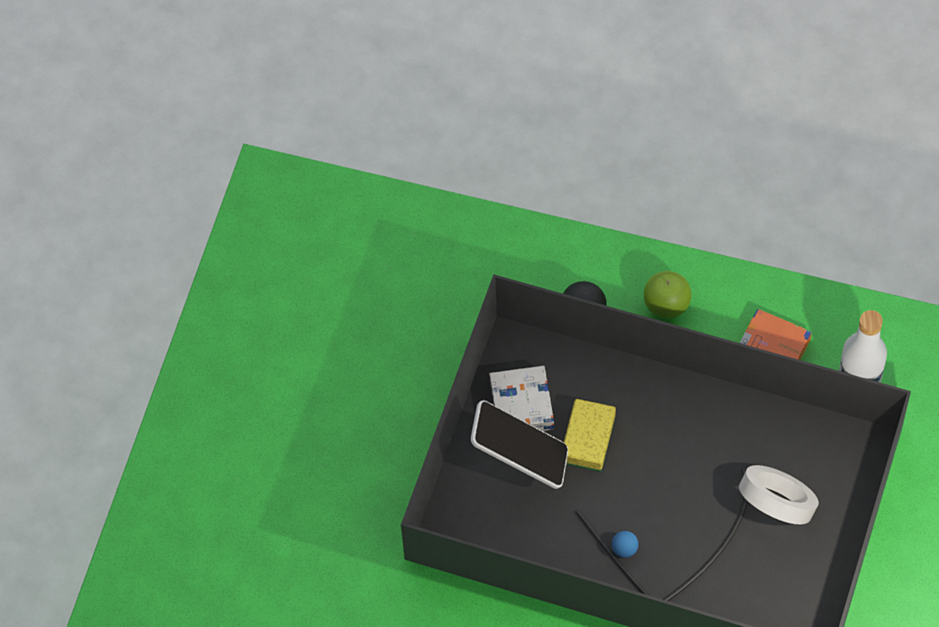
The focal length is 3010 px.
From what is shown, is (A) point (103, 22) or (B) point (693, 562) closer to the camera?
(B) point (693, 562)

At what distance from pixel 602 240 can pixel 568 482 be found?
38.9 cm

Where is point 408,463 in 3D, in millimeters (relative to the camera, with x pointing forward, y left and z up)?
(4206, 85, -210)

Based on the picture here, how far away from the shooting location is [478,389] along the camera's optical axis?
13.953 feet

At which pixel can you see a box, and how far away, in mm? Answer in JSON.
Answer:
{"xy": [776, 335], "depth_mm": 4255}

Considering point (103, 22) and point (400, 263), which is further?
point (103, 22)

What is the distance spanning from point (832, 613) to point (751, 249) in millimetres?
1086

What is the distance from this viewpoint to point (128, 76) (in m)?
5.229

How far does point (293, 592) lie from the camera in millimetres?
4121

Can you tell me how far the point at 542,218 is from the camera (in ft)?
14.377

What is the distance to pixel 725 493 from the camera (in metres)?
4.170

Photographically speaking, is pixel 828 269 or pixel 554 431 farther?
pixel 828 269

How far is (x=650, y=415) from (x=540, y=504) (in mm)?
207

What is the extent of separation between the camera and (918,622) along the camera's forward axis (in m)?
4.078

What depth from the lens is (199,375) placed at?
14.033ft

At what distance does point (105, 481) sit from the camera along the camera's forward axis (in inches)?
191.84

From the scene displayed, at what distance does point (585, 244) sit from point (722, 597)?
0.579 m

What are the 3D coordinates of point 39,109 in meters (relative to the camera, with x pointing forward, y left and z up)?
(5.202, 0.743, 0.352)
